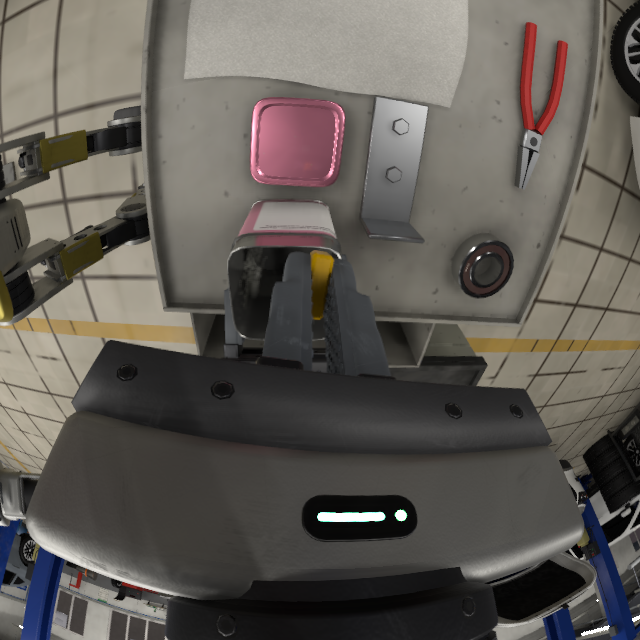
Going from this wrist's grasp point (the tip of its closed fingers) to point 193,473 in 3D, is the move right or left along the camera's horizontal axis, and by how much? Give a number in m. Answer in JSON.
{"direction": "left", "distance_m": 0.018}

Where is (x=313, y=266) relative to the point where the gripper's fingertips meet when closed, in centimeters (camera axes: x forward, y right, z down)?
(-1.7, -0.1, 0.0)

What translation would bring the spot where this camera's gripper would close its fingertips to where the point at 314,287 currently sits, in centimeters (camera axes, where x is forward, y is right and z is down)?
(-1.5, -0.1, 0.8)

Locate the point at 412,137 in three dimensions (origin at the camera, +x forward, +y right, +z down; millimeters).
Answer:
(241, 82, -162)

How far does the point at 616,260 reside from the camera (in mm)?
1373

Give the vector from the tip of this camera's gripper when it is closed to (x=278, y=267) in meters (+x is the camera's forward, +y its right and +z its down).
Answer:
(0.164, -0.040, -0.031)

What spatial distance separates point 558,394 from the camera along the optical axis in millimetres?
2124

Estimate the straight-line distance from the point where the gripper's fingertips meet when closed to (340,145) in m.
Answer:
0.148

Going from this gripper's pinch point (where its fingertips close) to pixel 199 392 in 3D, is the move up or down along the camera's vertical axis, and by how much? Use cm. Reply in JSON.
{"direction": "down", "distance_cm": 3.6}

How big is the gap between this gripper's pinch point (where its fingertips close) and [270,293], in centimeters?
13.4

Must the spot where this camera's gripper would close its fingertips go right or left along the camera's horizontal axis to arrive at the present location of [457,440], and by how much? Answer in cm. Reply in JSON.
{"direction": "right", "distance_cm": 3.0}

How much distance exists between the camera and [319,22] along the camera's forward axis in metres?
0.180

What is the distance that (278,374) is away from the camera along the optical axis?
0.214 feet

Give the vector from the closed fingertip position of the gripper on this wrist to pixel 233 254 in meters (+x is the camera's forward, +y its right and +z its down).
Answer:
(0.052, -0.056, -0.021)

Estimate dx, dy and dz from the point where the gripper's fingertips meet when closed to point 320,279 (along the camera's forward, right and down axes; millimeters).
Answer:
(-16, 2, 5)

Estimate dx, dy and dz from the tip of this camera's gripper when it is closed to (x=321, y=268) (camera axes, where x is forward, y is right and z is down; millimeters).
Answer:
(-17, 2, 0)

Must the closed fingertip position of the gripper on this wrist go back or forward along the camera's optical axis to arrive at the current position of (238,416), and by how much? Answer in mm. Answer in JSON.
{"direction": "back", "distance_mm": 96}

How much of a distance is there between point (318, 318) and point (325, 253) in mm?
30
